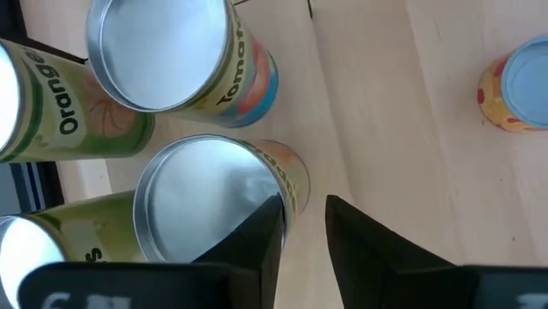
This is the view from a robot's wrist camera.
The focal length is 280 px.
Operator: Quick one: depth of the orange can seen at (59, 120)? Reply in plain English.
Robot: About 5.8 inches.
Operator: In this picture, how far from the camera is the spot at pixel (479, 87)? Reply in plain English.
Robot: Estimated at 8.2 inches.
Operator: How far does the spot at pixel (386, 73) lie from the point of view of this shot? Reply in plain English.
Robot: The depth is 8.9 inches.
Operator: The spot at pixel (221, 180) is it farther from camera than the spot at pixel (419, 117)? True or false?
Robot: false
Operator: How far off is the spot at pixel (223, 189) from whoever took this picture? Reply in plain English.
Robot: It's 4.4 inches away.
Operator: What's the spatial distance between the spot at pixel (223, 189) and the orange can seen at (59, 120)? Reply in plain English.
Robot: approx 4.1 inches
